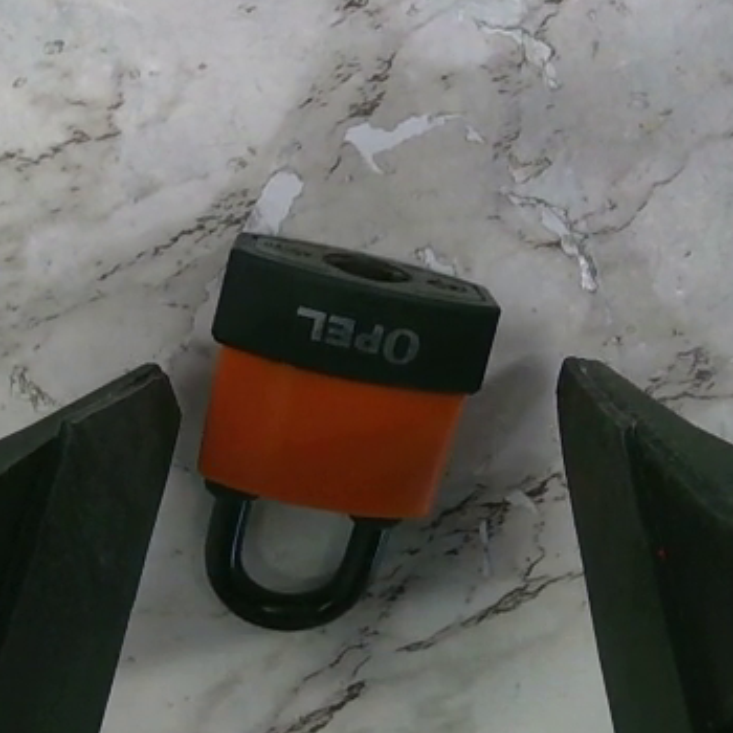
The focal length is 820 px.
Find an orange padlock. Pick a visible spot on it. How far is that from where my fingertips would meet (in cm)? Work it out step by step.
Where the fingertips would meet: at (363, 379), depth ≈ 14.9 cm
Orange padlock: at (357, 354), depth ≈ 12.9 cm
Forward = object depth - fingertip depth = 12.9 - 14.9 = -2.0 cm
Right of the fingertips ≈ 0.0 cm
Down from the fingertips ≈ -0.6 cm
Distance = √(forward² + right² + down²) = √((-2.0)² + 0.0² + (-0.6)²) = 2.1 cm
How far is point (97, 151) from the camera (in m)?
0.14
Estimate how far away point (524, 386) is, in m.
0.16
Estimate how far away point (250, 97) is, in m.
0.15
